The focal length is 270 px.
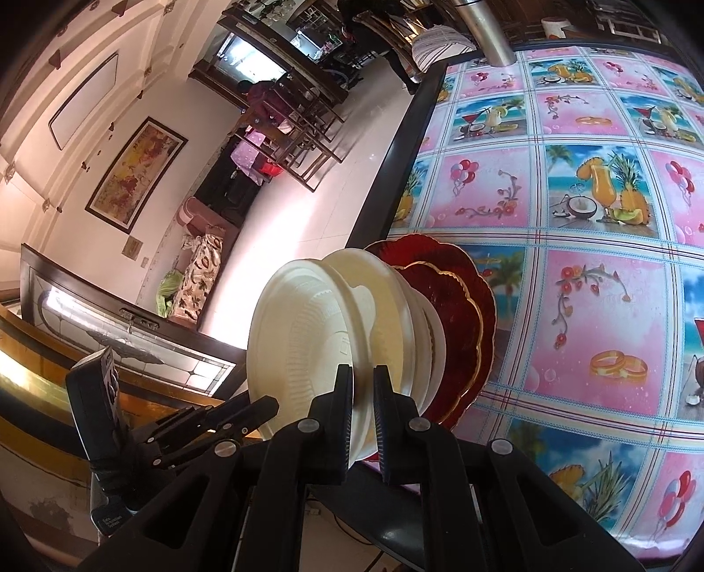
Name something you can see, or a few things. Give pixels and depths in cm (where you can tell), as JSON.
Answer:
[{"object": "cream plastic bowl", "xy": [299, 334], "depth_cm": 20.5}, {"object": "steel flask", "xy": [489, 31]}, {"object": "table", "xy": [572, 175], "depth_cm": 19.7}]

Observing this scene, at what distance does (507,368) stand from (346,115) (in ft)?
11.957

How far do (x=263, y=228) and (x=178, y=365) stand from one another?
6.019 feet

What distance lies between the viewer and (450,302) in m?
0.225

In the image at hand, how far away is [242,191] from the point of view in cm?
361.6

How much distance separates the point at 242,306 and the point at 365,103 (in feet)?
9.229

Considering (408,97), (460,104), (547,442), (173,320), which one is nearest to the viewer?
(547,442)

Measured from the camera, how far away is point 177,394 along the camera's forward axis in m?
1.003

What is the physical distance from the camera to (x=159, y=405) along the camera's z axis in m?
0.849

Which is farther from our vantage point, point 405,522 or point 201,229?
point 201,229

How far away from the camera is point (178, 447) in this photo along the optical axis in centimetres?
15.8

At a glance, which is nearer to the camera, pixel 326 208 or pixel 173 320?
pixel 326 208

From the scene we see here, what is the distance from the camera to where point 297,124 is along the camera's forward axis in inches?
82.95

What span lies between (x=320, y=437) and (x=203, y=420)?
0.166 meters

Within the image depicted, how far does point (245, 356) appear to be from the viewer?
70.93 inches

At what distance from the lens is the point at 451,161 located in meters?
0.318

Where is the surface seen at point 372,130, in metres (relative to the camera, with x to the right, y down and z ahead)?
(0.124, -1.652, 2.219)

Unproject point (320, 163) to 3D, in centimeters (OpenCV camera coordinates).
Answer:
(-38.4, -140.9, 245.7)
